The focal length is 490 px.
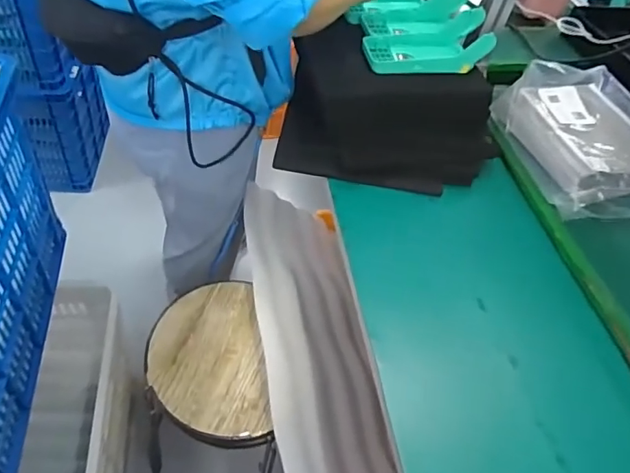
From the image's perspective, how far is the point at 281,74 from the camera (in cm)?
71.1

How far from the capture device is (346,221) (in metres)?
0.680

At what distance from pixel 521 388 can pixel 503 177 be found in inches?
12.82

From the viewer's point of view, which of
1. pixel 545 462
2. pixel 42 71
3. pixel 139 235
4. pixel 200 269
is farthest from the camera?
pixel 139 235

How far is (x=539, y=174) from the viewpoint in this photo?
75.0cm

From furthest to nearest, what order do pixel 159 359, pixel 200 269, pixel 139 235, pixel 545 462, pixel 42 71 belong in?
pixel 139 235 > pixel 42 71 > pixel 200 269 > pixel 159 359 > pixel 545 462

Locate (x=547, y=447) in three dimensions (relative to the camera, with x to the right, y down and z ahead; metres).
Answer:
(0.229, 0.211, 0.526)

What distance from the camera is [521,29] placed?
3.517 ft

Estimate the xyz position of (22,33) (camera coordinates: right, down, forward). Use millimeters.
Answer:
(-737, -511, 1147)

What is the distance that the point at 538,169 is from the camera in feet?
2.478

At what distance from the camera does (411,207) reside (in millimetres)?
717

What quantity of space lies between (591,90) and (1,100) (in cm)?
89.7

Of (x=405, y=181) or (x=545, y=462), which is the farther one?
(x=405, y=181)

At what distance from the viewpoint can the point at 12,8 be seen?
3.637 feet

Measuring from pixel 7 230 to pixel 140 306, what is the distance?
1077 mm

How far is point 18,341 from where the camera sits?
0.705 metres

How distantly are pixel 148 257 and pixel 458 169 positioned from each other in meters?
1.258

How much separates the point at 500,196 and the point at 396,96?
0.677ft

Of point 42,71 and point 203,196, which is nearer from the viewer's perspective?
point 203,196

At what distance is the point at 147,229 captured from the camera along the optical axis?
1691 millimetres

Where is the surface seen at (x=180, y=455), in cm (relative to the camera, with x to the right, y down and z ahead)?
(-29.8, 48.1, 105.7)

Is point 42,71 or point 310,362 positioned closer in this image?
point 310,362

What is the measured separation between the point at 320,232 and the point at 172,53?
53.8 cm
